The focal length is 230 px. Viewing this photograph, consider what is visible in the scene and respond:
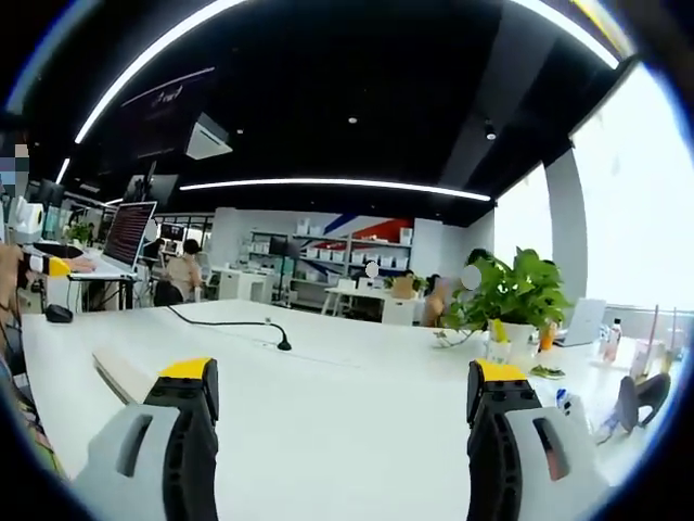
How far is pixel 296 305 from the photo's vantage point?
471.0cm

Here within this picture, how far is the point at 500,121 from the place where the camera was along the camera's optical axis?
1.690 metres

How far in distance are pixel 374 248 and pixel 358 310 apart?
190.6cm

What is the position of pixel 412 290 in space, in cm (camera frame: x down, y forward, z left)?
(39.8, 282.8, -88.9)

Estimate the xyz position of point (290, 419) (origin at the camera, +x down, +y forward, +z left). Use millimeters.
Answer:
(230, 265, 76)

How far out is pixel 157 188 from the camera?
55.07 inches

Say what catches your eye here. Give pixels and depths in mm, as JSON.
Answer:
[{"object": "potted plant", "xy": [511, 294], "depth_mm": 535}]

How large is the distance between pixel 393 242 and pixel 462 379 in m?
4.681

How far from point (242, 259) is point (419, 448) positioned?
18.293 feet

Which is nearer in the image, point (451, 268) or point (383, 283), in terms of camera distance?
point (383, 283)

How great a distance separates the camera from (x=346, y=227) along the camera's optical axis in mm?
5256

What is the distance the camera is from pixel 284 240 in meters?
3.992

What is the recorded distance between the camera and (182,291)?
2.068 m

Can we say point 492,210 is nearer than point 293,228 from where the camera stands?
Yes

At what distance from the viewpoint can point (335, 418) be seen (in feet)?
0.937

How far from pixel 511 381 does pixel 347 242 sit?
200.65 inches

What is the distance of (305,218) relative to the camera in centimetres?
535.6

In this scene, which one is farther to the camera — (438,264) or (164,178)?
(438,264)
